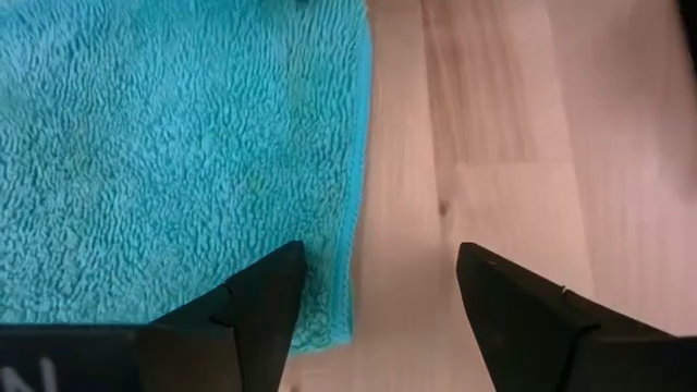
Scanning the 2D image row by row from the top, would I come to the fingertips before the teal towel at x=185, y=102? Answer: No.
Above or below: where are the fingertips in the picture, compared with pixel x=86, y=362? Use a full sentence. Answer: In the picture, the fingertips are above pixel x=86, y=362.
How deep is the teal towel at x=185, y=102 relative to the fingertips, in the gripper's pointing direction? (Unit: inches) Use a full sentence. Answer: Only counting the approach direction, the teal towel at x=185, y=102 is forward of the fingertip plane by 1.2 inches.
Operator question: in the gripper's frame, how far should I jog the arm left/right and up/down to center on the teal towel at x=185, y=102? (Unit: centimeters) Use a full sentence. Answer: The alignment correction needed for the teal towel at x=185, y=102 in the end effector's frame is 6.8 centimeters to the left and 4.5 centimeters up.
